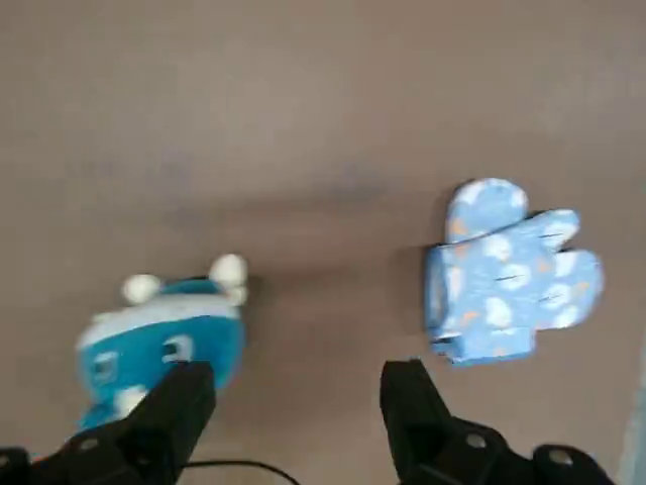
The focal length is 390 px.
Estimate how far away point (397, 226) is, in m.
0.508
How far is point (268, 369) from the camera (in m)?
0.524
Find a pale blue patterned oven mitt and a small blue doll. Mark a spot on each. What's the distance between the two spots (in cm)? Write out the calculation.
Pale blue patterned oven mitt: at (503, 282), depth ≈ 50.7 cm
Small blue doll: at (185, 318), depth ≈ 33.0 cm
Difference in the image plane ≈ 35.0 cm
Depth difference = 50.7 - 33.0 = 17.7 cm
Straight-line distance = √(difference in the image plane² + depth difference²) = √(35.0² + 17.7²) = 39.2 cm
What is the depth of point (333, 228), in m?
0.494
